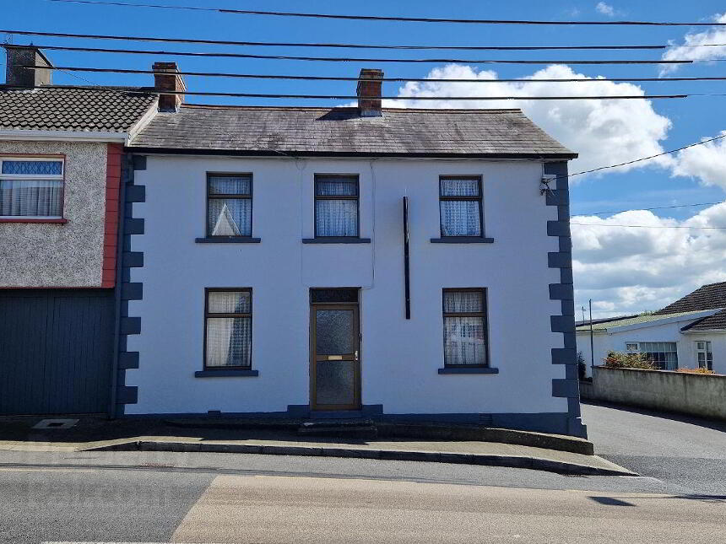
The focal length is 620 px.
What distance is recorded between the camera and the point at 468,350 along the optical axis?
12.8 m

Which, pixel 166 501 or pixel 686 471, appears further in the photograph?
pixel 686 471

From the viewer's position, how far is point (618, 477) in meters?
9.87

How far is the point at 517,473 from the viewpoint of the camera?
957 centimetres

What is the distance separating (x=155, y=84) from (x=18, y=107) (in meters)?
3.13

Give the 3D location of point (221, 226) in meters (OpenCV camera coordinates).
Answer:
(-2.87, -0.93, 12.65)

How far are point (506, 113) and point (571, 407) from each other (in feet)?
25.1

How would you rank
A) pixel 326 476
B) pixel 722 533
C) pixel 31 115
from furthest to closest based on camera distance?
1. pixel 31 115
2. pixel 326 476
3. pixel 722 533

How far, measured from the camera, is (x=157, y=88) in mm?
14718

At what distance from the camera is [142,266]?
12.2 metres

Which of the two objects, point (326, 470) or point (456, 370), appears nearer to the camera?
point (326, 470)

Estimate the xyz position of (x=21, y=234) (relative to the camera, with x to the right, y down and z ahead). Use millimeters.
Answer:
(-6469, -704, 11814)

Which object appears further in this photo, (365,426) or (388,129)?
(388,129)

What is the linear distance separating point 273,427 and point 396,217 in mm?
4812

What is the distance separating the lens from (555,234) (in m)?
13.1

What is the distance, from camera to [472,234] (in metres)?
13.1

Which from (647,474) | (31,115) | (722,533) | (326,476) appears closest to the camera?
(722,533)

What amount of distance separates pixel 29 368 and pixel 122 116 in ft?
17.4

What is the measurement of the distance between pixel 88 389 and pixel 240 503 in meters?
6.64

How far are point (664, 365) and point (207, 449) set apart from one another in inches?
865

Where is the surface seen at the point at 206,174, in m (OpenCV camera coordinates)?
(-3.17, -1.99, 12.64)

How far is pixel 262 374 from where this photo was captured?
1221cm

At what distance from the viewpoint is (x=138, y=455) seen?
30.6ft
